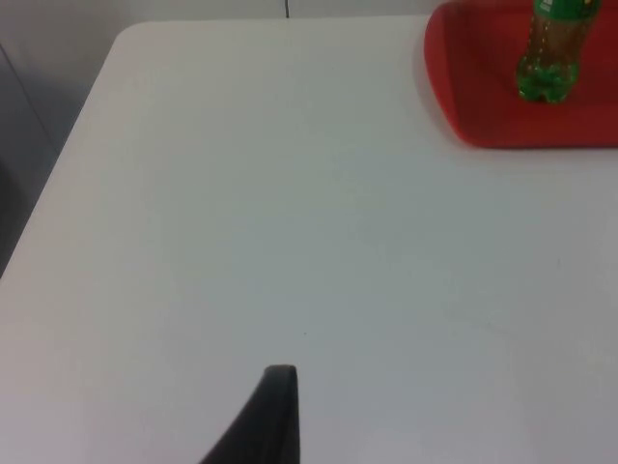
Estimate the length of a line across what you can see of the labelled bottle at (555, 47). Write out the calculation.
Actual size ≈ 5.1 cm
Edge pixels: (528, 41), (580, 54)
Size in pixels = sqrt((580 - 528)^2 + (54 - 41)^2) = 54 px
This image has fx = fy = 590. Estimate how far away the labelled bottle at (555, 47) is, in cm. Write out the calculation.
Distance from the camera = focal length * actual size / size in pixels = 590 * 5.1 / 54 = 55.7 cm
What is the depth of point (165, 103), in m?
0.649
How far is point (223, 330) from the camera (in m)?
0.459
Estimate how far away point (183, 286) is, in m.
0.489
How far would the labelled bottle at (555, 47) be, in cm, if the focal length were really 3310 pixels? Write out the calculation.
Distance from the camera = focal length * actual size / size in pixels = 3310 * 5.1 / 54 = 312.6 cm
